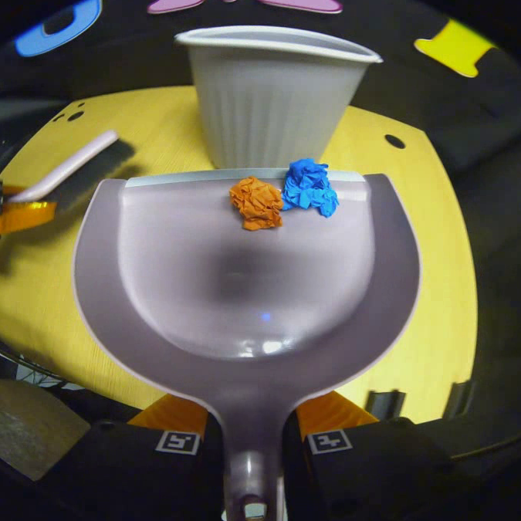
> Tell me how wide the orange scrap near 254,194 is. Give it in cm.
3.1 cm
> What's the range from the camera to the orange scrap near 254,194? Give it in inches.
6.2 in
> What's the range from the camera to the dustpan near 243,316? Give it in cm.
15.1 cm
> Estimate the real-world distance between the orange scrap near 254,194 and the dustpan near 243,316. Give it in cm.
9.0 cm
